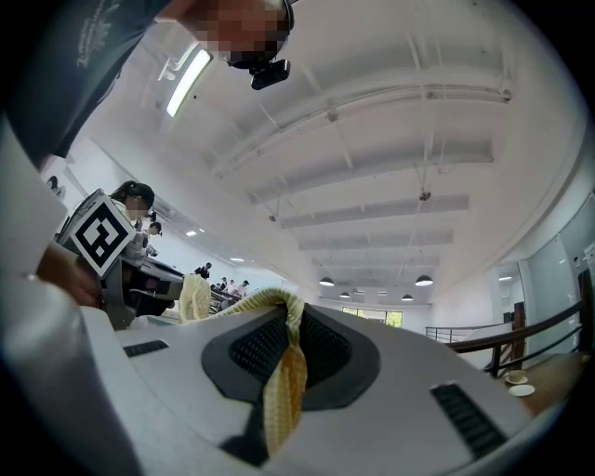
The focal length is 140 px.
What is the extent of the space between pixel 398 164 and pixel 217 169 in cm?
387.5

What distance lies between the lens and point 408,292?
5.452 metres

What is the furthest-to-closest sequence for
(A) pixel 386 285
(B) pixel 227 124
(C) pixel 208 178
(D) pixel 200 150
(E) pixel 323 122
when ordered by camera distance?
(A) pixel 386 285 > (C) pixel 208 178 > (D) pixel 200 150 > (B) pixel 227 124 > (E) pixel 323 122

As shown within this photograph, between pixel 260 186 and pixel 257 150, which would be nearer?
pixel 257 150

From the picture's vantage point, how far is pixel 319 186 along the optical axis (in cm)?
296.3

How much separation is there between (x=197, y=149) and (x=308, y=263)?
234.66 inches

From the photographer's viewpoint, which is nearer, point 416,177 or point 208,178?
point 416,177

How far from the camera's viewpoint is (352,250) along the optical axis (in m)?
4.962

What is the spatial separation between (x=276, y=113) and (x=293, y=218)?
3.218m

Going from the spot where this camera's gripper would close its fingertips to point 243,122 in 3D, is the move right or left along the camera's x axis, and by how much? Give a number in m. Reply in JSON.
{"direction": "left", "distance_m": 0.972}

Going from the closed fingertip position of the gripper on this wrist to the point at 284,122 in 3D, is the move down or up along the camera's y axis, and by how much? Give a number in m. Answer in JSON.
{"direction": "up", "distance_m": 1.861}

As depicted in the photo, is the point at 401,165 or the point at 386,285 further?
the point at 386,285

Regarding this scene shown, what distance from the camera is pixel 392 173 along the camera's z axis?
7.307ft

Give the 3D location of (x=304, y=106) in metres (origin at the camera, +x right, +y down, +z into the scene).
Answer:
(0.090, -1.904, 1.621)

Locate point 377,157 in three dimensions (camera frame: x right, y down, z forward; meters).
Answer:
(1.470, -1.457, 2.193)

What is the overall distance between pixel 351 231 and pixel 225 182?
408.5 centimetres

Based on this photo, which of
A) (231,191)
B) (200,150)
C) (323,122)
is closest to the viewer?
(323,122)

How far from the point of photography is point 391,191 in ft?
9.034

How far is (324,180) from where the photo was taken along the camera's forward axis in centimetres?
288.6

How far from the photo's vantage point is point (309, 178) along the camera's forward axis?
3.048 meters

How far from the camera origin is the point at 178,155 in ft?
7.789

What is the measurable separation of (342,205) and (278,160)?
2.000 metres

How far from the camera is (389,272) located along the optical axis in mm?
5376

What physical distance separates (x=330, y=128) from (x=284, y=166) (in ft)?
4.131

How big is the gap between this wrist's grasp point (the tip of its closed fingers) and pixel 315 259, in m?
6.498

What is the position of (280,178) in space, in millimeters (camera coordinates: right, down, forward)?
(-433, -1384, 3226)

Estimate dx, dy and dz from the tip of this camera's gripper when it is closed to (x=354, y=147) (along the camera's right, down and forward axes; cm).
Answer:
(101.4, -164.6, 206.1)
